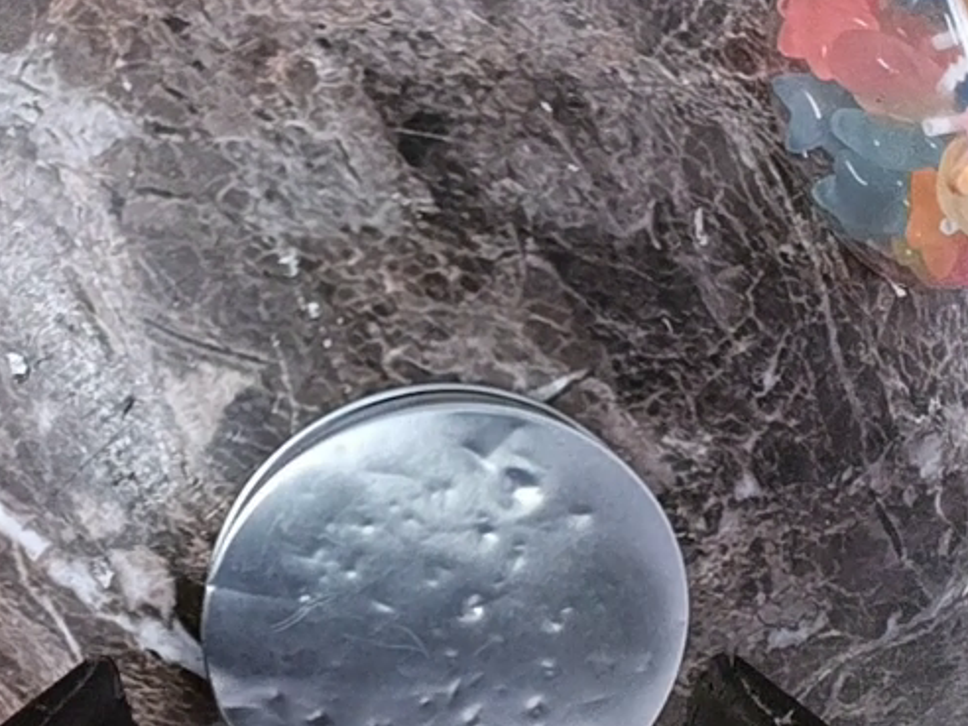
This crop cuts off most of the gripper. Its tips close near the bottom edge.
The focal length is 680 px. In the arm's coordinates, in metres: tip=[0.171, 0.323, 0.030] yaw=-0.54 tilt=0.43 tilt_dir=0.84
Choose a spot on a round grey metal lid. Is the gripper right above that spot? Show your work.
Round grey metal lid: pixel (447, 606)
Spot straight below the gripper: (406, 680)
Error right in the image ≈ 0.008 m
Error up in the image ≈ 0.013 m
Image right, in the arm's axes = (cos(yaw), sin(yaw)) = (cos(-0.54), sin(-0.54)) = (0.858, -0.514)
Image up, in the arm's axes = (-sin(yaw), cos(yaw)) = (0.514, 0.858)
Move = error right * image right + error up * image up = 0.008 * (0.858, -0.514) + 0.013 * (0.514, 0.858) = (0.014, 0.007) m
New position = tip + move = (0.171, 0.323) + (0.014, 0.007) = (0.185, 0.330) m
Distance to move = sqrt(0.014^2 + 0.007^2) = 0.016 m
Lined up (within 0.02 m)? 0.016 < 0.02, so yes
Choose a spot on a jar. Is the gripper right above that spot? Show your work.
Jar: pixel (919, 16)
Spot straight below the gripper: (406, 680)
Error right in the image ≈ 0.079 m
Error up in the image ≈ 0.106 m
Image right, in the arm's axes = (cos(yaw), sin(yaw)) = (cos(-0.54), sin(-0.54)) = (0.858, -0.514)
Image up, in the arm's axes = (-sin(yaw), cos(yaw)) = (0.514, 0.858)
Move = error right * image right + error up * image up = 0.079 * (0.858, -0.514) + 0.106 * (0.514, 0.858) = (0.122, 0.050) m
New position = tip + move = (0.171, 0.323) + (0.122, 0.050) = (0.293, 0.373) m
Distance to move = sqrt(0.122^2 + 0.050^2) = 0.132 m
Lined up (within 0.02 m)? 0.132 >= 0.02, so no
